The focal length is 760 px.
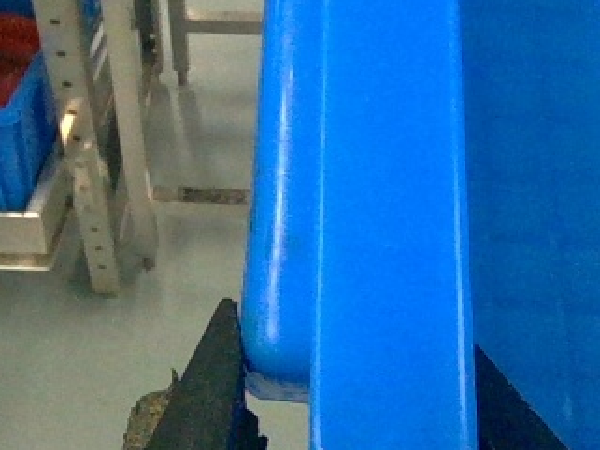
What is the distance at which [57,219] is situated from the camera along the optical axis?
107.4cm

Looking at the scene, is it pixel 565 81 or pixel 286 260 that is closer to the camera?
pixel 286 260

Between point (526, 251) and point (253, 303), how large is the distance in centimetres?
17.6

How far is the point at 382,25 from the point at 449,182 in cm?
1.8

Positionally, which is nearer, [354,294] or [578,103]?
[354,294]

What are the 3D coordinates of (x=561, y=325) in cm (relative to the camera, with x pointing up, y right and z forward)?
(-3.0, 7.9, 23.4)

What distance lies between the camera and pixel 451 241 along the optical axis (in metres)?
0.07

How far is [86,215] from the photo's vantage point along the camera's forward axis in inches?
45.59

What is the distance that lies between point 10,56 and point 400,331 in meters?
1.25

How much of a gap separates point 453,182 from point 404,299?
0.041 feet

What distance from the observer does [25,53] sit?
47.15 inches

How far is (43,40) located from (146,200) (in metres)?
0.36

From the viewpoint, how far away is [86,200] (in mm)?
1137

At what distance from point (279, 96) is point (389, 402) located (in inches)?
1.42

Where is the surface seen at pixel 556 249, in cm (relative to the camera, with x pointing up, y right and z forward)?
(-0.7, 8.0, 24.1)

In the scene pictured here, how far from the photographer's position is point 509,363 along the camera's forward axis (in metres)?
0.23

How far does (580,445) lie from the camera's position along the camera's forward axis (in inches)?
8.81

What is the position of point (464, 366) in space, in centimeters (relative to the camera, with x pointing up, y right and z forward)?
(-1.3, 1.5, 7.2)

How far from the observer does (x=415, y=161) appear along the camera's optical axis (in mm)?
74

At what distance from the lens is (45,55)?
96.2 centimetres
